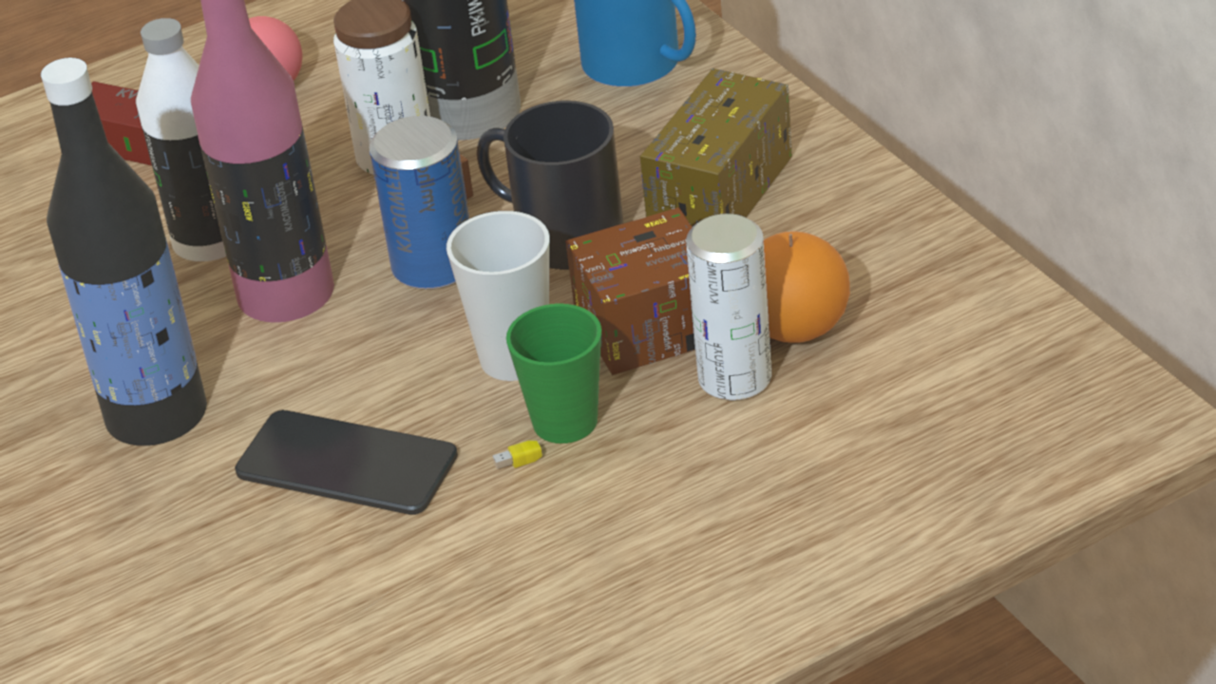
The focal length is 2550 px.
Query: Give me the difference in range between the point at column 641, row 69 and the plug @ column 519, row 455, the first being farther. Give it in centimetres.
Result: 35 cm
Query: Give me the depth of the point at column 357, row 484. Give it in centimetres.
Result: 178 cm
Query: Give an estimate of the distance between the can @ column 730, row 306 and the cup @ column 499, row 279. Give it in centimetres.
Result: 16 cm
